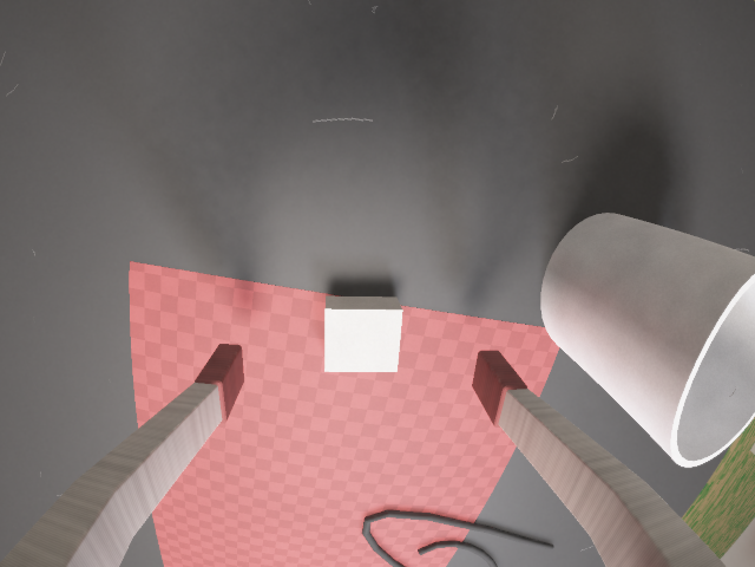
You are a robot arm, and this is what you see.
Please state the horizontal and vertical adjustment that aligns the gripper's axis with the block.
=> Right: 0.0in, up: 0.3in
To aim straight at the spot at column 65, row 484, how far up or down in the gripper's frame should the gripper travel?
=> Down: 5.4in
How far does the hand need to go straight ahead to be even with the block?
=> Around 0.6in
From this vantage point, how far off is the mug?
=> Around 3.8in
